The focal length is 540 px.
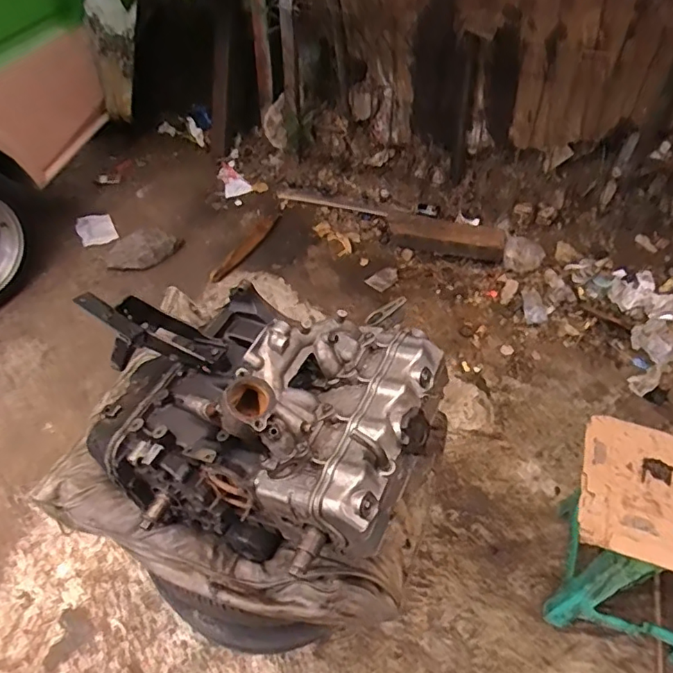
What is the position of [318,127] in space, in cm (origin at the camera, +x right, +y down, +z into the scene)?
(-7.1, -83.7, 217.5)

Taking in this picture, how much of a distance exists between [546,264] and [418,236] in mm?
457

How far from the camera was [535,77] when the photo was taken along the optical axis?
1.708 m

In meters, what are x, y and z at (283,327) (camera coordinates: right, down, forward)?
(-0.072, -0.012, 0.738)

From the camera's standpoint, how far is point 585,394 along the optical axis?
1.668m

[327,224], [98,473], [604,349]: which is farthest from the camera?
[327,224]

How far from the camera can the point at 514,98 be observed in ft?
5.911

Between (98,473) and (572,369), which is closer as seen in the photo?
(98,473)

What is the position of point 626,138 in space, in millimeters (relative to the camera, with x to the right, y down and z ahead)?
(940, -643, 1764)

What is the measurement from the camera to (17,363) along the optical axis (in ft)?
5.579

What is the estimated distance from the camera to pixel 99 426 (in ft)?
2.839

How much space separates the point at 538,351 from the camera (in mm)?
1775

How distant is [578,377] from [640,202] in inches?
26.18

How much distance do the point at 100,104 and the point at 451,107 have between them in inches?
48.78

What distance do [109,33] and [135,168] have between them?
1.804ft

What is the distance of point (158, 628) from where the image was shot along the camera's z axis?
1.276 metres

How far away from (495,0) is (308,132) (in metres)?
0.864

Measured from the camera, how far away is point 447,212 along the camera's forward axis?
2.108 m

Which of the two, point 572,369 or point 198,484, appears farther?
point 572,369

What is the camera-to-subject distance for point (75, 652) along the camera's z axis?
4.044 feet

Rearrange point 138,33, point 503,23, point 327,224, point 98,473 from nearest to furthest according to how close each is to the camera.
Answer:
point 98,473 < point 503,23 < point 327,224 < point 138,33

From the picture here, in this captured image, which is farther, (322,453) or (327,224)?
(327,224)

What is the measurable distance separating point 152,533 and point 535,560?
1000 mm
